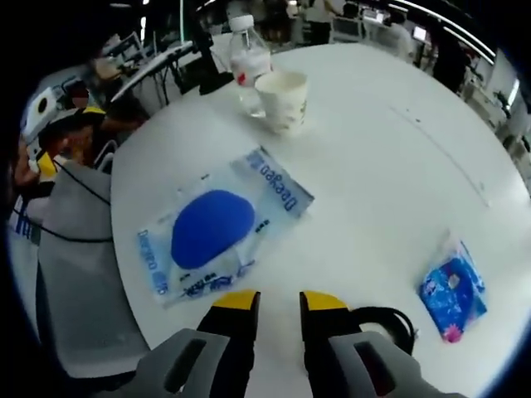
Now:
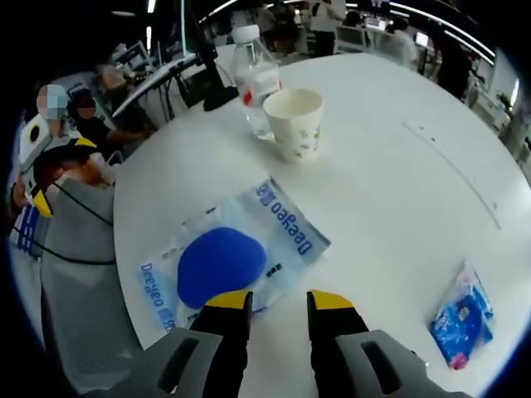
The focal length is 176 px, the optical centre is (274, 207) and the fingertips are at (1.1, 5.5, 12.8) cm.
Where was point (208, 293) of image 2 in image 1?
[200, 251]
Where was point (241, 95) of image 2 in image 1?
[236, 77]
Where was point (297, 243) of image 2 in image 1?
[283, 200]
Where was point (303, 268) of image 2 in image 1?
[289, 223]
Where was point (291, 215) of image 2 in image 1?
[278, 175]
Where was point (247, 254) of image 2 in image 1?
[237, 214]
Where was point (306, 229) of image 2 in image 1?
[291, 186]
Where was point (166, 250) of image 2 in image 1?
[161, 216]
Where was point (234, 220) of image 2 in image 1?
[226, 184]
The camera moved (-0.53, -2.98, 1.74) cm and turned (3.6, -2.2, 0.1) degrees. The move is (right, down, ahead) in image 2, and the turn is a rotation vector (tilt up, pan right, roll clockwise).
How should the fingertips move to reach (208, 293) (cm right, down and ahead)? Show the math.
In image 1: (200, 251)
Lens distortion: too large to triangulate
Depth by eye: about 15.7 cm
Right of the camera: about -6.8 cm
Down from the camera: about 8.9 cm
Offset = (right, down, depth) - fingertips = (-6.8, 8.9, 15.7) - (1.1, 5.5, 12.8) = (-7.9, 3.4, 2.9) cm
If I closed now, would that point be between the fingertips? no
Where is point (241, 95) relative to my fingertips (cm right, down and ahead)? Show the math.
In image 1: (236, 77)
Lens distortion: too large to triangulate
Depth by eye: about 20.0 cm
Right of the camera: about -4.4 cm
Down from the camera: about -15.0 cm
Offset = (right, down, depth) - fingertips = (-4.4, -15.0, 20.0) - (1.1, 5.5, 12.8) = (-5.5, -20.5, 7.2) cm
If I closed now, would that point be between the fingertips? no
